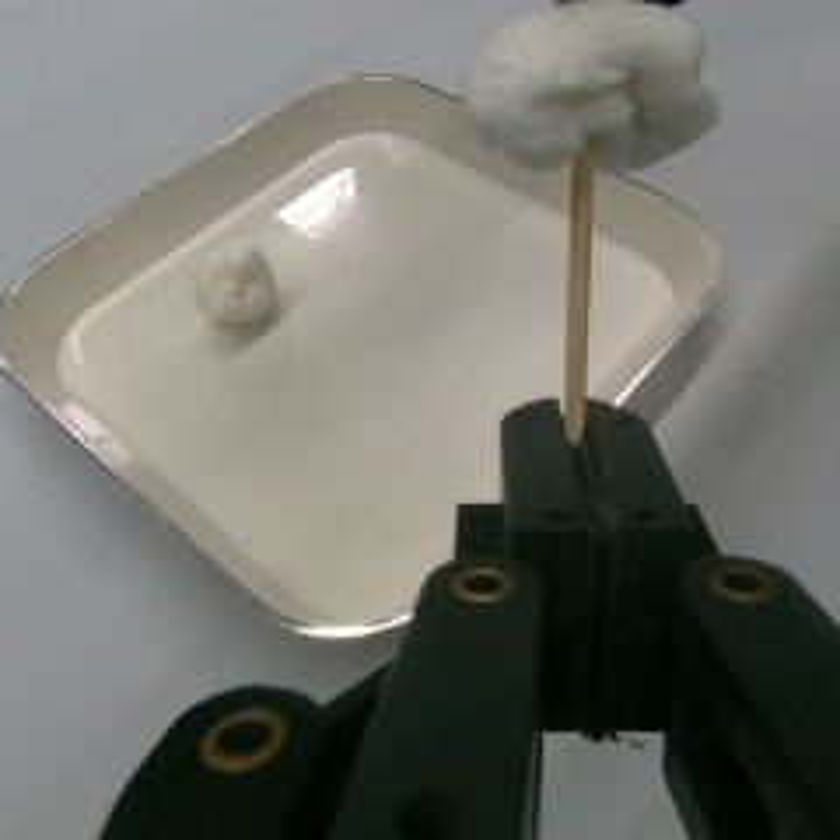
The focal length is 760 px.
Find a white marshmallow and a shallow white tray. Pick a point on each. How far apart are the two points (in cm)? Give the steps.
White marshmallow: pixel (229, 278), depth: about 19.8 cm
Shallow white tray: pixel (292, 432), depth: about 19.2 cm
Gap in the image plane: about 4.4 cm
Depth gap = 19.8 - 19.2 = 0.6 cm
Straight-line distance = sqrt(gap in the image plane^2 + depth gap^2) = sqrt(4.4^2 + 0.6^2) = 4.4 cm
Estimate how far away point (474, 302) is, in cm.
21.5
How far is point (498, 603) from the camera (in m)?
0.07
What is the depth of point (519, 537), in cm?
7.9
